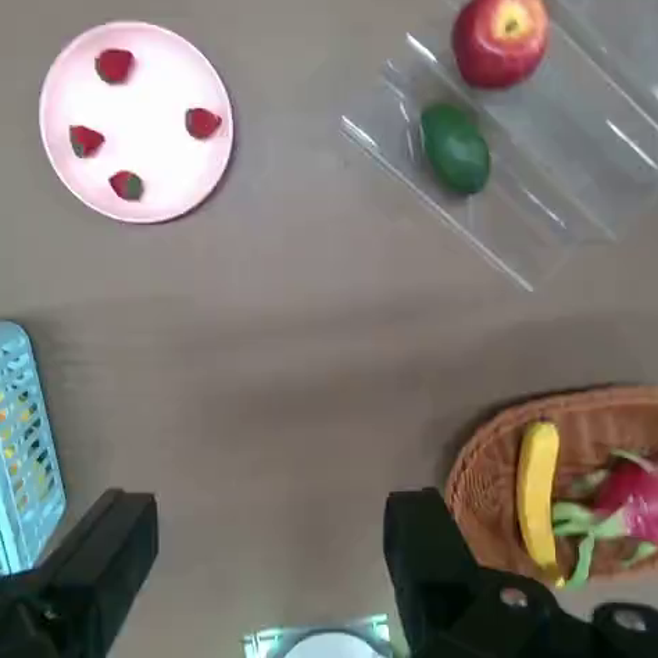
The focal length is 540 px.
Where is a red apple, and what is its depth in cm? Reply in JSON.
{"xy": [501, 29], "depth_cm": 42.3}
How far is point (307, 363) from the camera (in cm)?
64.1
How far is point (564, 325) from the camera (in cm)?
64.2
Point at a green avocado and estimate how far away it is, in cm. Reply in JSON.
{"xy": [454, 147], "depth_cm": 51.6}
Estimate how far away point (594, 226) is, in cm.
61.8
